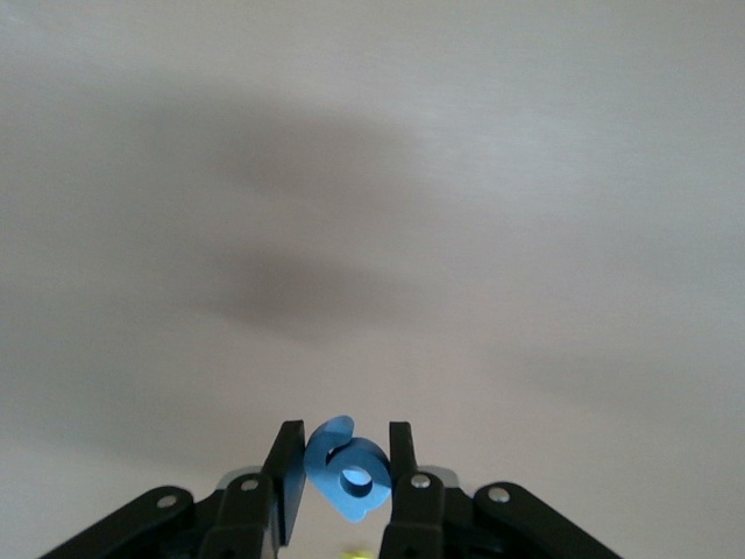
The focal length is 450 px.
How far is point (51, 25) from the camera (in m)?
0.249
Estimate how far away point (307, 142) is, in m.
0.265
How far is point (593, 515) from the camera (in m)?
0.341
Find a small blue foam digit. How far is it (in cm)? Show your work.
Position in the image: (347, 466)
Edges: (314, 433), (382, 503)
Size in the image = sqrt((382 - 314)**2 + (503 - 433)**2) = 98 px
Actual size ~ 3.2 cm
Depth = focal length * actual size / size in the image = 450 * 3.2 / 98 = 14.7 cm
